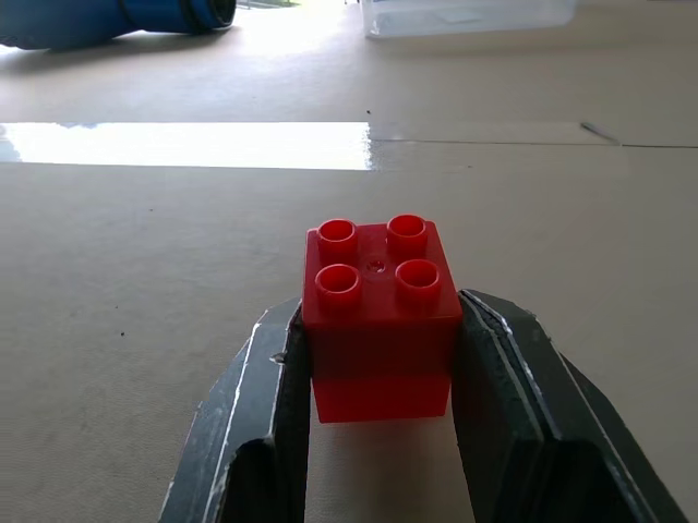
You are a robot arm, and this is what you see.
Distance, the red cube at (380, 315) to the spot at (164, 99)? Report lengths in inches.
11.4 inches

Distance, the spot at (375, 298) to the spot at (332, 70)? Report lengths in inches.
11.0 inches

Distance, the spot at (193, 82) to the spot at (292, 380)? Report lengths in inches.
12.7 inches

Distance, the spot at (34, 418) to the spot at (153, 318)? Report lengths in inches.
1.6 inches

what is distance of the red cube at (380, 315) to the camera
Report lengths in inches.
3.2 inches

The spot at (332, 70) or the spot at (375, 298), which one's closer?
the spot at (375, 298)

Tell me by how much the spot at (193, 82) is farther from the camera than the spot at (153, 318). Report lengths in inches.
7.4 inches

